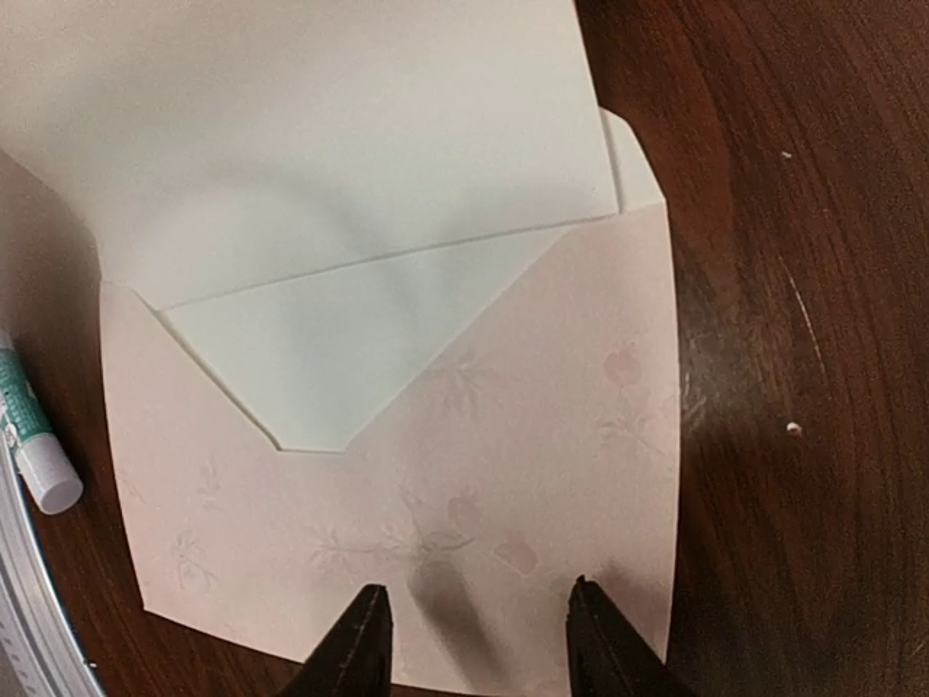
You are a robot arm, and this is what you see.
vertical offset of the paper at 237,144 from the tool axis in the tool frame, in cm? You'd move 9.0 cm up.
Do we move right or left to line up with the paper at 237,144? Left, that's it.
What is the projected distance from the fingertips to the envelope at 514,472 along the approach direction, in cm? 1.6 cm along the approach axis.
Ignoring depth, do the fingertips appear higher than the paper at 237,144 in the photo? No.
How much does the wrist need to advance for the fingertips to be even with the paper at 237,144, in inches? I'd say 2.5 in.
